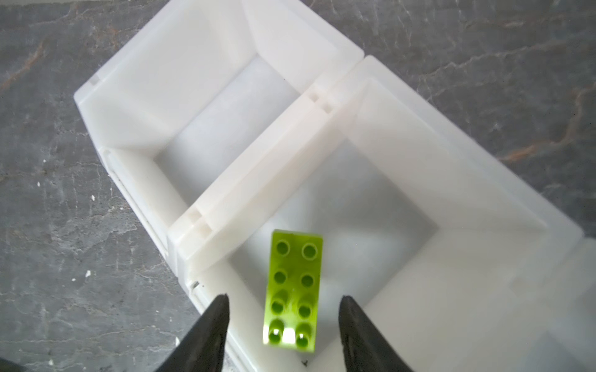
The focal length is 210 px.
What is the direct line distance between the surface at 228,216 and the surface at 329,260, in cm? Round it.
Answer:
Around 10 centimeters
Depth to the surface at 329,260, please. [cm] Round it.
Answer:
Around 17 centimeters
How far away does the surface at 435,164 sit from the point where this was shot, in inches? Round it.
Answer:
Around 5 inches
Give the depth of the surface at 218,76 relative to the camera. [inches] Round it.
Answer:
Around 8 inches
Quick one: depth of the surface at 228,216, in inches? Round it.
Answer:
Around 4 inches
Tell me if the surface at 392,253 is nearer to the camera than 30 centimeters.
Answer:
Yes
